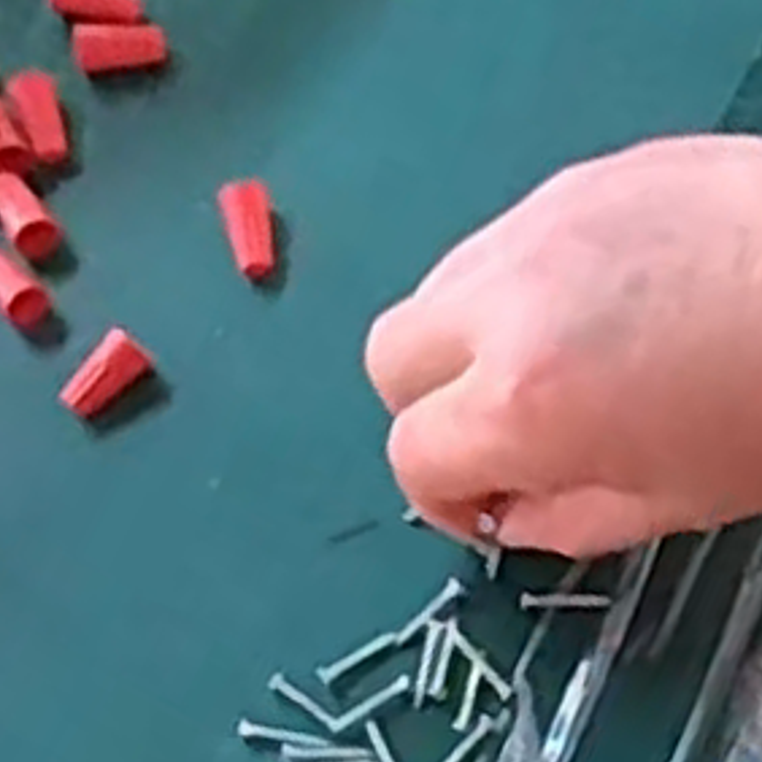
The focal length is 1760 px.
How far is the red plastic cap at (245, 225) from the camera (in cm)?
44.5
